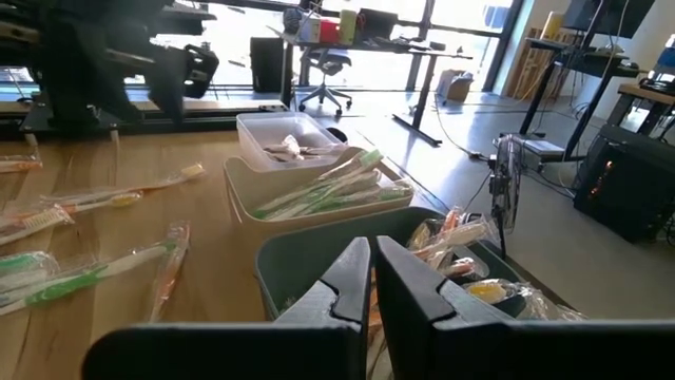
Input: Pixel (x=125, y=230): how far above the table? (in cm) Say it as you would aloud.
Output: Zero centimetres
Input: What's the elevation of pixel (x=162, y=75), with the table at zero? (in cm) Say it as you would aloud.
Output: Eighteen centimetres
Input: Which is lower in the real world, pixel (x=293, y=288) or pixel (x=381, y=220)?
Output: Pixel (x=293, y=288)
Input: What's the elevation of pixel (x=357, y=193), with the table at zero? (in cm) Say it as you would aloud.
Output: Six centimetres
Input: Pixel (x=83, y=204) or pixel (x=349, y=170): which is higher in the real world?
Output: Pixel (x=349, y=170)
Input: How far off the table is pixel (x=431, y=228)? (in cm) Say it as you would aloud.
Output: Seven centimetres
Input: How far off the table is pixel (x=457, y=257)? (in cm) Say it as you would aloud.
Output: Six centimetres
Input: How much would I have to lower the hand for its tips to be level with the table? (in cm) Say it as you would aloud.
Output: Twenty centimetres
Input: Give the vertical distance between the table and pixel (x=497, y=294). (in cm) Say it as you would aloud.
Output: Eight centimetres
